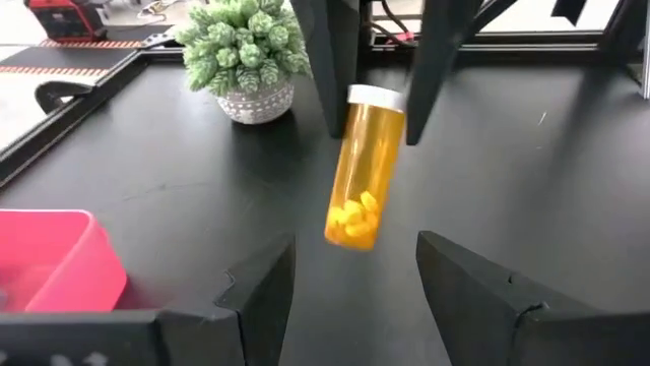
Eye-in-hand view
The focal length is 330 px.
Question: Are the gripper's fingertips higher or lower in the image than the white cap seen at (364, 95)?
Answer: lower

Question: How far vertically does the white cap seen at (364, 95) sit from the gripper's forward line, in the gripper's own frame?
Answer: up: 4.7 centimetres

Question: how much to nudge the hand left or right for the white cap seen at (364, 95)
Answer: right: 0.1 centimetres

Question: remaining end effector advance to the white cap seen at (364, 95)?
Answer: 0.9 centimetres

